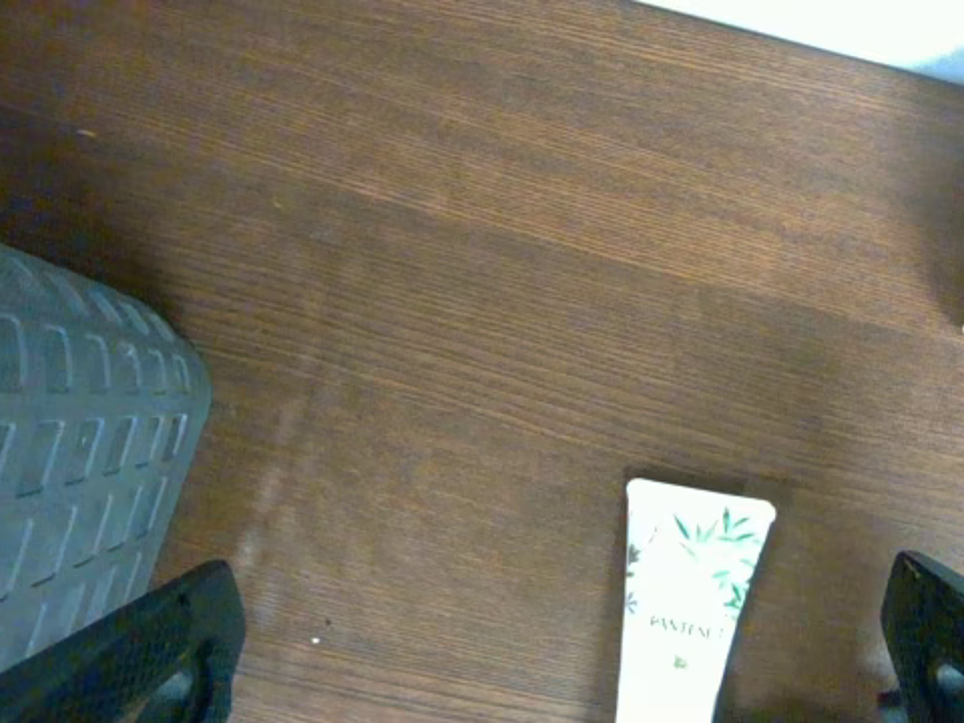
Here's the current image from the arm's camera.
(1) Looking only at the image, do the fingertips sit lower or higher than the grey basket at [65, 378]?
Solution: lower
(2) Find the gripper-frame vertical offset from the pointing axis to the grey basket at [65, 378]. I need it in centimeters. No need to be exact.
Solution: down by 3 centimeters
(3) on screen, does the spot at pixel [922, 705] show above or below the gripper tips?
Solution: below
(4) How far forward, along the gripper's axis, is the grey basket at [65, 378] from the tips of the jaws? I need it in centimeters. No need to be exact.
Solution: approx. 12 centimeters
